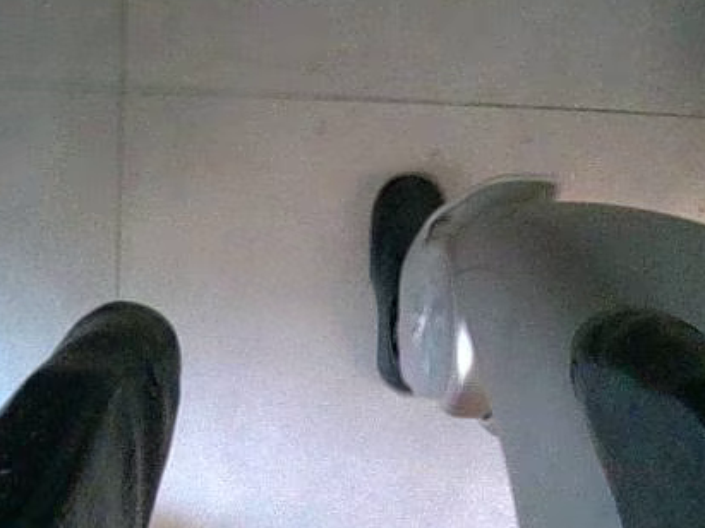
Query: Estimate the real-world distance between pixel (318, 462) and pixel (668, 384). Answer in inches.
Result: Looks like 23.3in.
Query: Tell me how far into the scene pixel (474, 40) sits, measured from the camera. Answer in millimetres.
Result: Depth: 606mm.
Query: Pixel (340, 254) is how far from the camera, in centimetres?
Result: Looks like 62.3cm.
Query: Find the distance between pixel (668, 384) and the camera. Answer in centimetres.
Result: About 7.9cm.
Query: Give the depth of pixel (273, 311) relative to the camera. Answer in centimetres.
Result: 62.7cm or so.
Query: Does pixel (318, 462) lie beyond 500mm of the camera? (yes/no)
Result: yes
